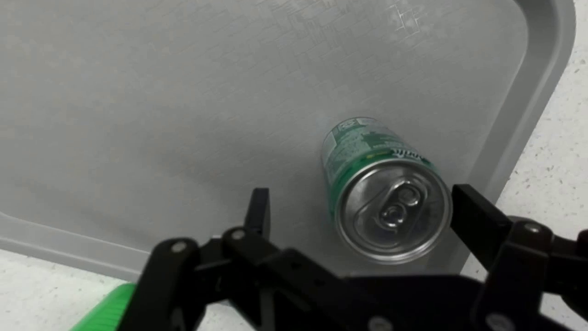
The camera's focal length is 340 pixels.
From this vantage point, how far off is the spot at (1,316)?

30.6 cm.

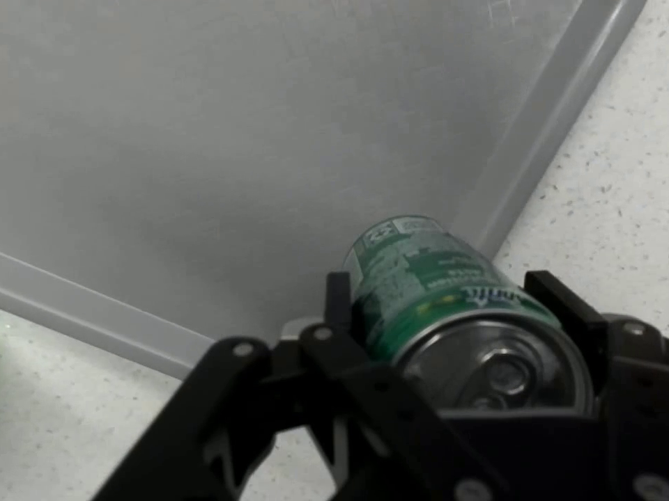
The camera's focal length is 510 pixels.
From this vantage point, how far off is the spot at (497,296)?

13.2 cm.

